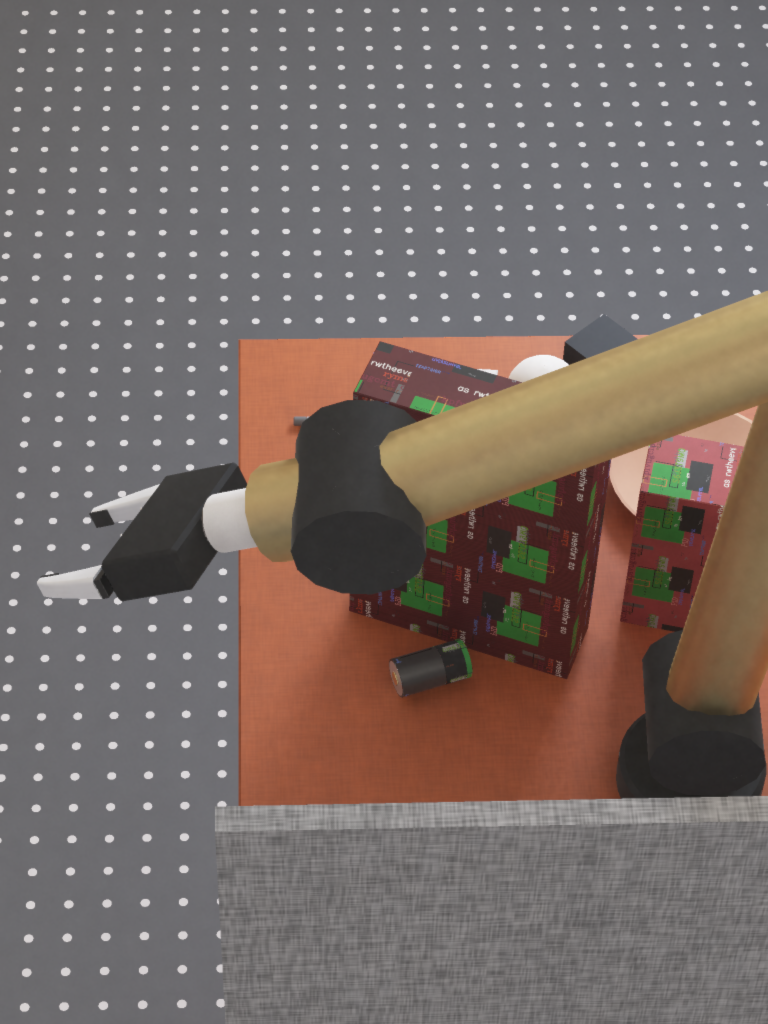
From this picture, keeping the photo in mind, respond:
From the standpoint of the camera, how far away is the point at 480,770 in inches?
81.49

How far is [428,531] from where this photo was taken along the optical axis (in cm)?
204.9

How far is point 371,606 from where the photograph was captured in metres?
2.152

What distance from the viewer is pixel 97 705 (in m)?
3.154

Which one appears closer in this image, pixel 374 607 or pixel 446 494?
pixel 446 494

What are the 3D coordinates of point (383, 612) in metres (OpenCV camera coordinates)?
(0.000, 0.084, 2.152)

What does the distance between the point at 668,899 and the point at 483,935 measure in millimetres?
136

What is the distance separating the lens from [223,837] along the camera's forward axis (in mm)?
1733

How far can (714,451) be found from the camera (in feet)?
6.768

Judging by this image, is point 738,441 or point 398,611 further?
point 738,441

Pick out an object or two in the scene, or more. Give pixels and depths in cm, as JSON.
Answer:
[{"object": "battery", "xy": [430, 668], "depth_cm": 209.6}]

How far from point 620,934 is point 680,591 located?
36.5 centimetres

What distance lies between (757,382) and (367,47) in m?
2.400

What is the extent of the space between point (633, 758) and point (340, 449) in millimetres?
473

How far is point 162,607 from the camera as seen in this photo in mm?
3251

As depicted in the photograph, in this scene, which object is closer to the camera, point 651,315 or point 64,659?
point 64,659

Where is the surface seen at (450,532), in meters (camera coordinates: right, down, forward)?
(0.053, 0.016, 2.039)

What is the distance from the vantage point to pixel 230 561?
3.300m
